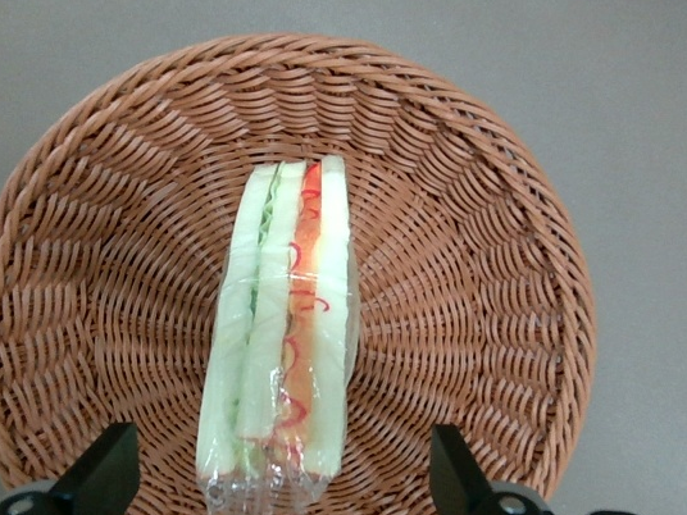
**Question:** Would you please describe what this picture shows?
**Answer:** A sandwich in clear plastic wrapping lies in a round, brown woven basket on a plain grey surface, with two dark gripper fingers visible at the bottom edge.

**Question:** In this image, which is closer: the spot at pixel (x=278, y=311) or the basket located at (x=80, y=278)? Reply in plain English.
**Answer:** Between the spot at pixel (x=278, y=311) and the basket located at (x=80, y=278), the one that comes first in depth is the spot at pixel (x=278, y=311).

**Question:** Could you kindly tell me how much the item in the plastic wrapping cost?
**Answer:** I'm sorry, but I can't tell its price from the photo.

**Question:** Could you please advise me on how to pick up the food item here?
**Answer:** Grip it gently around its sides so that the soft bread isn't squashed and the clear wrapping doesn't tear.

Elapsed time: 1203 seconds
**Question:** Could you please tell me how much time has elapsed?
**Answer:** The elapsed time is 1203 seconds.

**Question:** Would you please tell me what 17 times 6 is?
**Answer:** 17 times 6 is 102.

